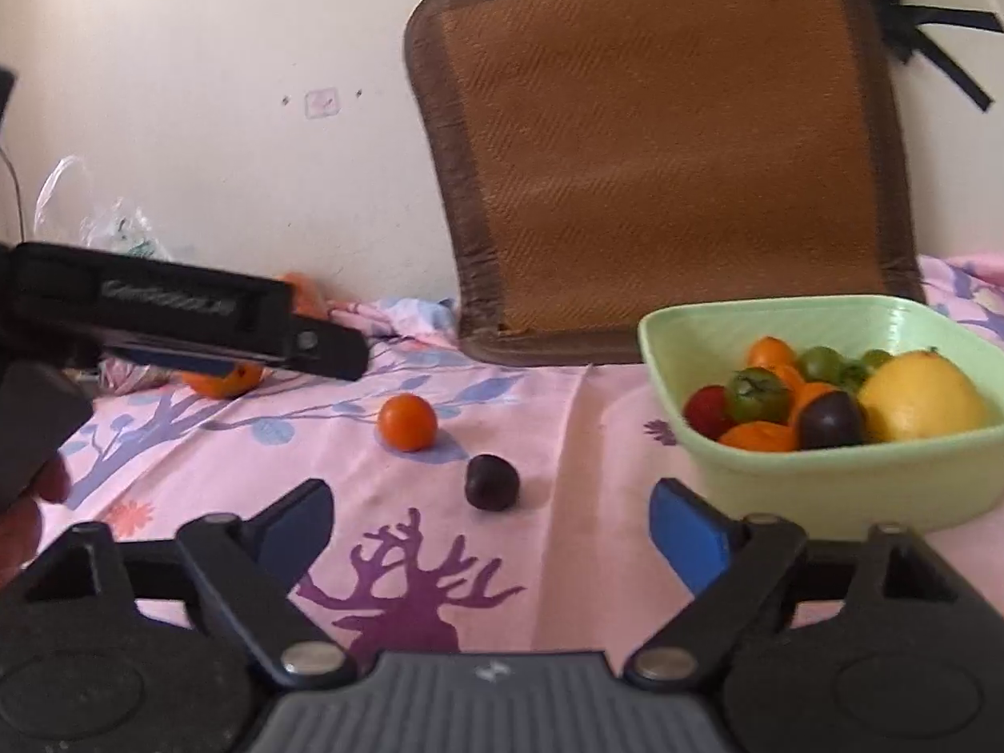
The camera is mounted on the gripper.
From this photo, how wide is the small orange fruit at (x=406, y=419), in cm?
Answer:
About 3.2 cm.
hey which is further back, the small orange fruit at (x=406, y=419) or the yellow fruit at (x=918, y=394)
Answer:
That's the small orange fruit.
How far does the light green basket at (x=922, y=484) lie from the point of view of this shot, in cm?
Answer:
I'd estimate 16.3 cm.
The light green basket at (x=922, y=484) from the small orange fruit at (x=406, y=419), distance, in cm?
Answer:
Around 23.9 cm, point to point.
